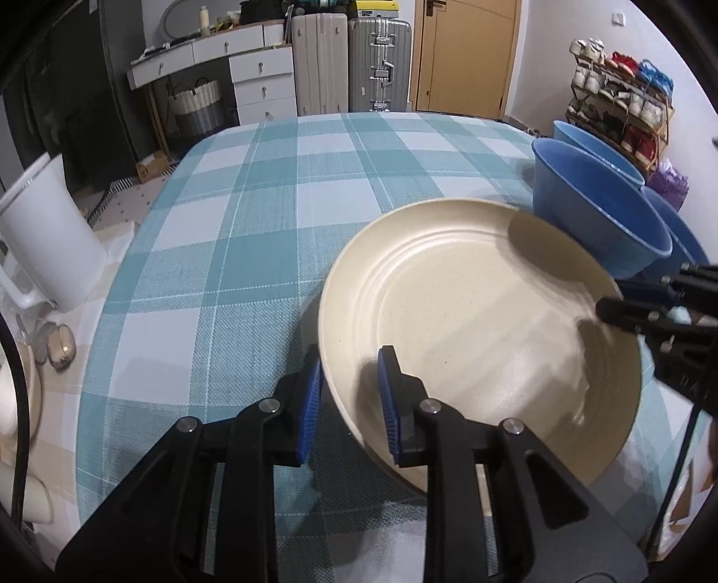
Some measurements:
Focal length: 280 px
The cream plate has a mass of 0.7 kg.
Identify the one closer to the camera: the cream plate at pixel (476, 323) or the teal checked tablecloth at pixel (269, 224). Answer: the cream plate
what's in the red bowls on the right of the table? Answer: The bowls there are blue, not red
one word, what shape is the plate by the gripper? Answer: Round
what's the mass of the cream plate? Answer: The cream plate has a mass of 0.7 kg.
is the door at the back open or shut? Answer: Shut
